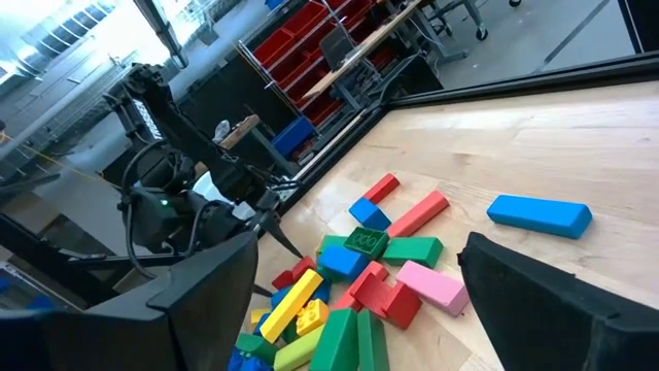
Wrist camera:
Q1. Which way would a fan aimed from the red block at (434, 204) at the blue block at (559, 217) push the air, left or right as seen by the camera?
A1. right

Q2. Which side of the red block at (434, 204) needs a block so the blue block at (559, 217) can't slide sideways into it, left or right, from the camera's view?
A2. right

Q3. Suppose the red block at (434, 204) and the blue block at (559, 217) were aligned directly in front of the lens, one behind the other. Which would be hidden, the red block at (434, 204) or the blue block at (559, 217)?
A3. the red block

